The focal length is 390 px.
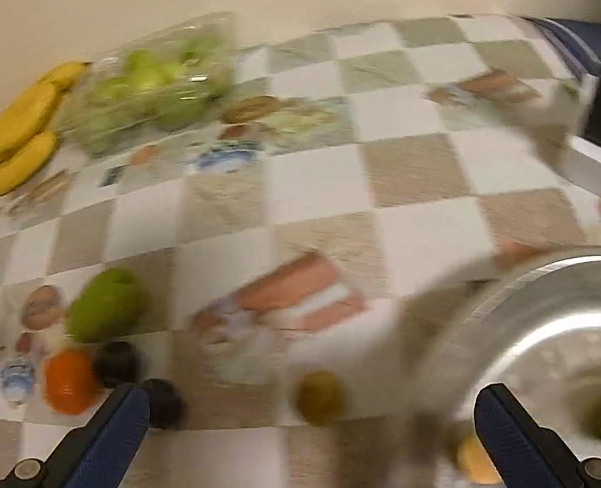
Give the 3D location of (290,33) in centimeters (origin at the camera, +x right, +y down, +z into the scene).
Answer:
(-1.2, -23.1, 38.0)

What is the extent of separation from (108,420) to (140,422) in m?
0.01

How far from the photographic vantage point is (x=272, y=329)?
20.8 cm

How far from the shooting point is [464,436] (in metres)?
0.15

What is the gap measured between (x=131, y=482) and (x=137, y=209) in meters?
0.20

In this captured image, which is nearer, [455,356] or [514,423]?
[514,423]

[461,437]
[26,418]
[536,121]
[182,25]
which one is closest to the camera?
[461,437]

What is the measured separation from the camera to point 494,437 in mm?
85

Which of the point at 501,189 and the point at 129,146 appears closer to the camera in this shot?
the point at 501,189

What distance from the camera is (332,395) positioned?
16.3 centimetres

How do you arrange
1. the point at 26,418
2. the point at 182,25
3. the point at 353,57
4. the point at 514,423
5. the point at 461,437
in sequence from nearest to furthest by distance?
the point at 514,423
the point at 461,437
the point at 26,418
the point at 353,57
the point at 182,25

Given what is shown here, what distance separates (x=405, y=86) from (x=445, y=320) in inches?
7.96

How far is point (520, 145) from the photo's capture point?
24.2cm

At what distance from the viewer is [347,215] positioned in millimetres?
237

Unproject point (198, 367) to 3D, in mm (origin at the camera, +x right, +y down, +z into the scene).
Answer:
(-57, 69, 204)

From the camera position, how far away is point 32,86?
0.36 meters

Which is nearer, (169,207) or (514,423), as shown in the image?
(514,423)

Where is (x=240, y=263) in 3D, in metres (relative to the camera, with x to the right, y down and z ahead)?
(-0.037, 0.012, 0.235)

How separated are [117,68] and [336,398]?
402mm

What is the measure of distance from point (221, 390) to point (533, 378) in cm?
16.4

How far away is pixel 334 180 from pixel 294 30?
0.23 metres

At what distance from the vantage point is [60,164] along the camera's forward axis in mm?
367

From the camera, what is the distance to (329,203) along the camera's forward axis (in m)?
0.24
